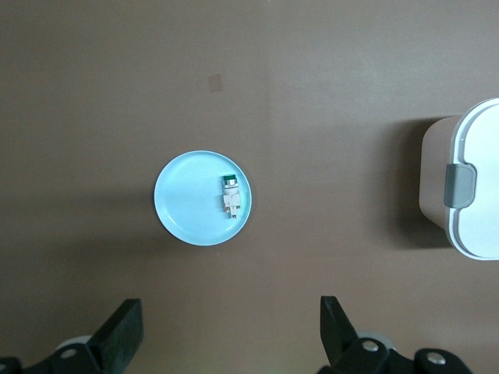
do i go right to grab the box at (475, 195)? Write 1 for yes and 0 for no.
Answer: 1
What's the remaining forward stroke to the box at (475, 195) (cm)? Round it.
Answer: 27
